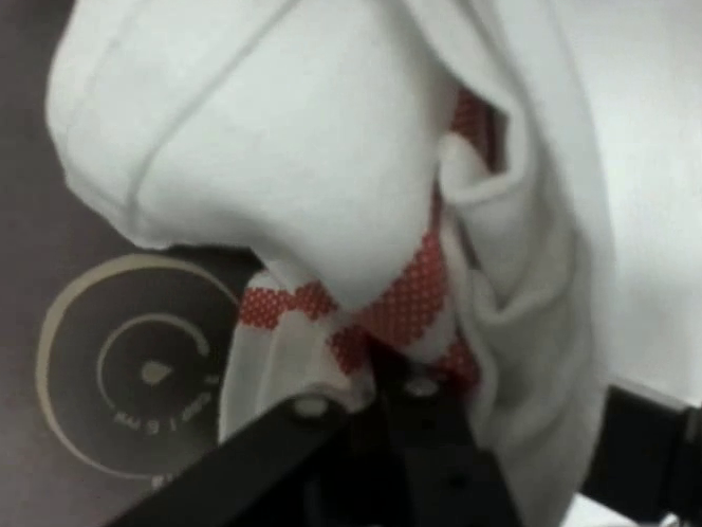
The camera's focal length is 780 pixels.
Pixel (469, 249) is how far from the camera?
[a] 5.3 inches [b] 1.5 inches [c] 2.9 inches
[a] 5.3 inches
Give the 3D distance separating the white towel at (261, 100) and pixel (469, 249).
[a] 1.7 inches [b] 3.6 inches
[a] 1.7 inches
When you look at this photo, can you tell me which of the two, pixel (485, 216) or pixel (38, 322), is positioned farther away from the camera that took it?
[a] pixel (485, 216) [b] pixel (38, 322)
[b] pixel (38, 322)
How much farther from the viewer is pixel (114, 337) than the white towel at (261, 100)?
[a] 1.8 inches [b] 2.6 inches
[b] 2.6 inches
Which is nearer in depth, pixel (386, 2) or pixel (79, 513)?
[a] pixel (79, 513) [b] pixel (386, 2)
[b] pixel (386, 2)
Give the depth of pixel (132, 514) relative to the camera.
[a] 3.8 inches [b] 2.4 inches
[a] 3.8 inches
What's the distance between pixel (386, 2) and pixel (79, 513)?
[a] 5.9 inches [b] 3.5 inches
[a] 5.9 inches
